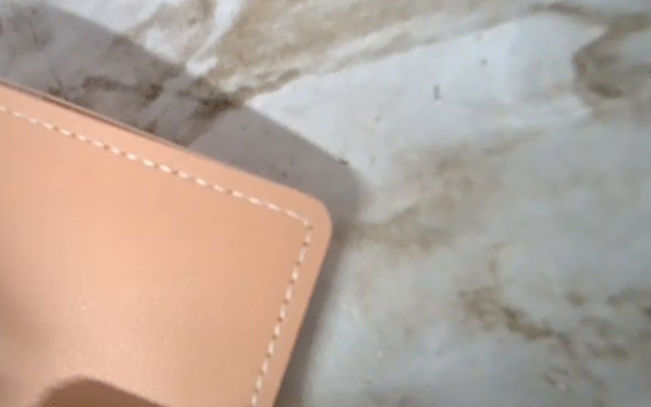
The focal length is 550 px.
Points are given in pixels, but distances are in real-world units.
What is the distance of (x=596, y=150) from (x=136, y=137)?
6.6cm

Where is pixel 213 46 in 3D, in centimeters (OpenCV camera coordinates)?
(-2.1, -2.6, 9.8)

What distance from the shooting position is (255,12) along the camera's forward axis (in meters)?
0.10

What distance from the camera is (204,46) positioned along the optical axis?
99 mm

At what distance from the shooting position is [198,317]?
8.3cm

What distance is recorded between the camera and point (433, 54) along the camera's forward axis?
90 millimetres

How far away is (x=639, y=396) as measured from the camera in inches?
3.28

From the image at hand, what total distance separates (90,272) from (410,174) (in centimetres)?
5.3

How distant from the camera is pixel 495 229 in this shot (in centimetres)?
8.7

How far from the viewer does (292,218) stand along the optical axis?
0.267 ft

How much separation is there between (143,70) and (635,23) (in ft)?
0.25

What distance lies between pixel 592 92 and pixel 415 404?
49mm

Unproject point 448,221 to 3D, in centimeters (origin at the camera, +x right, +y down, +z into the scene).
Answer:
(1.8, 0.3, 8.9)

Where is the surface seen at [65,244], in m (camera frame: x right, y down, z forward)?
(-0.043, 0.006, 0.083)

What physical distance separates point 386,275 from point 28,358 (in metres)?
0.06

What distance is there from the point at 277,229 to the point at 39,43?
0.226 ft

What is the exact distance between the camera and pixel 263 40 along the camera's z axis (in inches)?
3.78

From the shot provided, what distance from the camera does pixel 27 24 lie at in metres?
0.11
